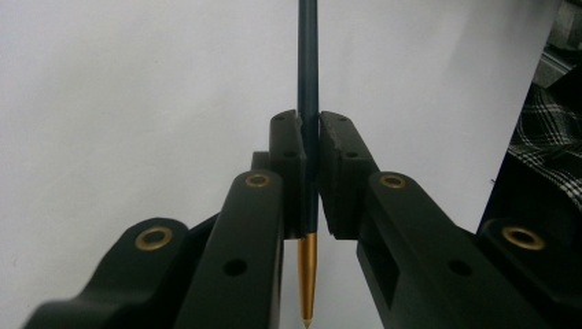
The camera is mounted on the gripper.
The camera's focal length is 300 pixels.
Query: Guess how far the spot at (81,18) is from the lens. Answer in mm. Leave out the unit.
Result: 179
Query: Point to a pen. Answer 'none' if you can't see it.
Result: (309,76)
Query: Find the real distance, not the image one, between the spot at (164,48) and the spot at (128,26). Answer in mm. Leave out the unit.
Result: 26
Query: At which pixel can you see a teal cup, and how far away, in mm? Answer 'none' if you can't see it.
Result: none
